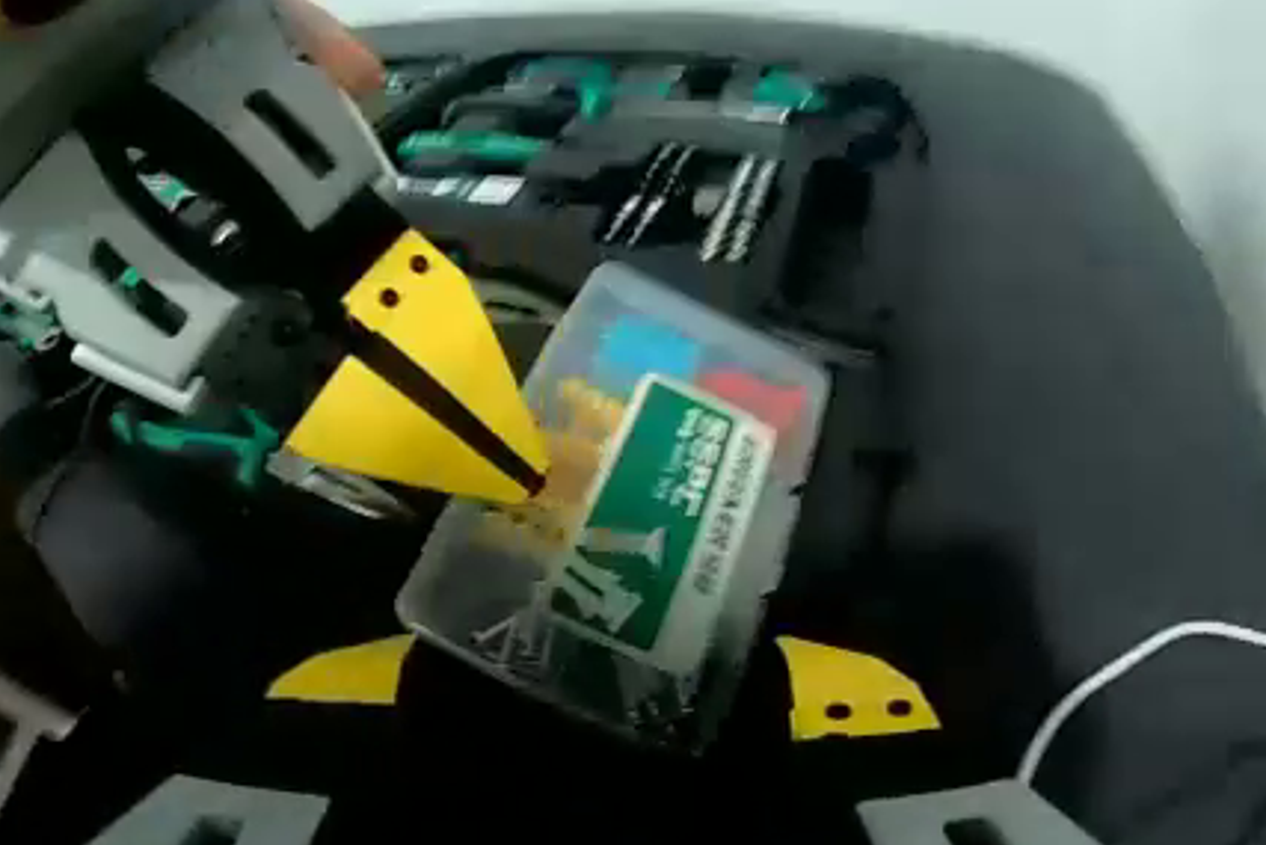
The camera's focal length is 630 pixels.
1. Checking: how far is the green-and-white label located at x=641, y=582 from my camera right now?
Close to 12.9 cm.
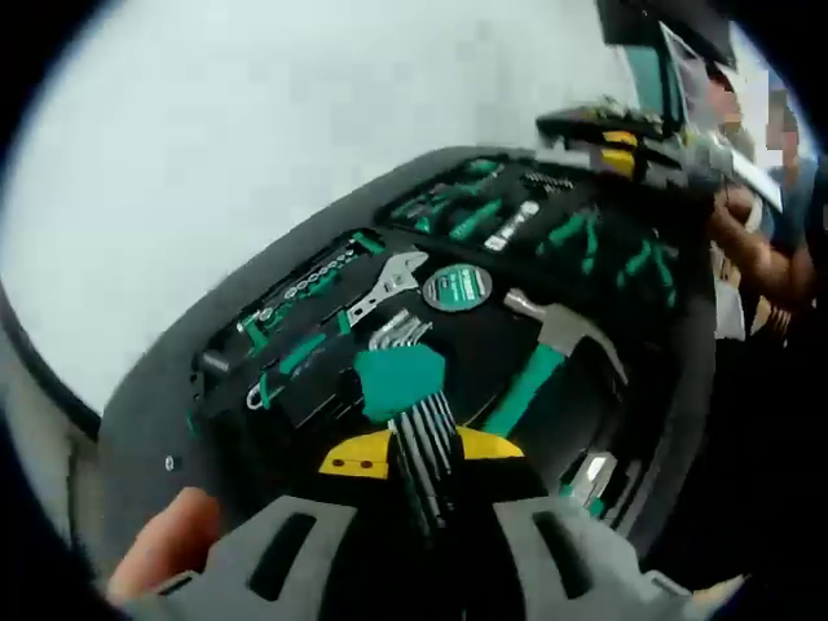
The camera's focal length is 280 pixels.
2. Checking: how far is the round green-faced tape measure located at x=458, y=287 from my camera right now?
Close to 21.5 cm.
